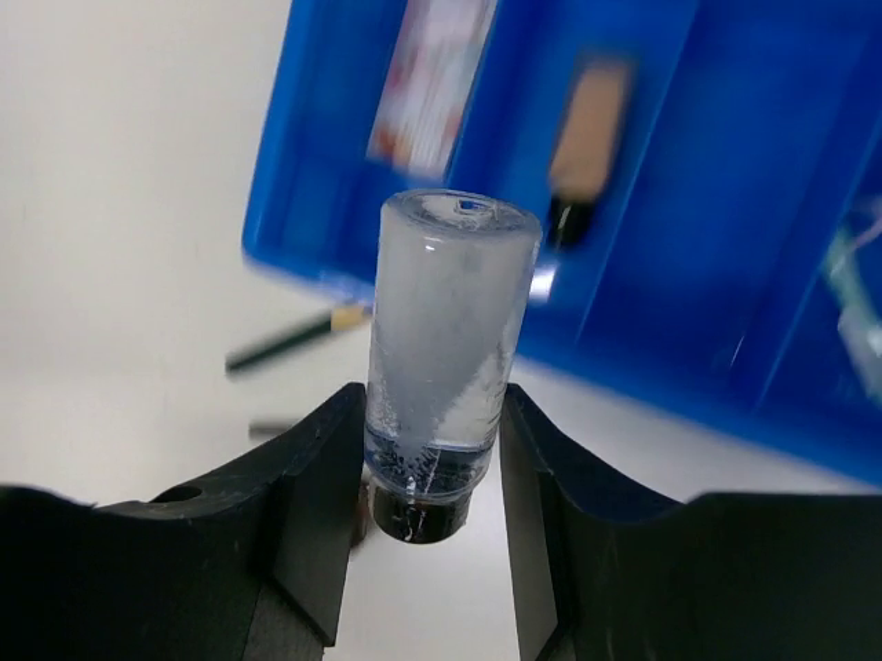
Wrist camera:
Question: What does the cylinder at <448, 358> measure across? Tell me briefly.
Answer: 3.1cm or so.

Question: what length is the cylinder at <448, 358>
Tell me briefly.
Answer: close to 8.3cm

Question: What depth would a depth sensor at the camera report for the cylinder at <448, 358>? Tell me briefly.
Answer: The camera is 11.2cm from the cylinder at <448, 358>.

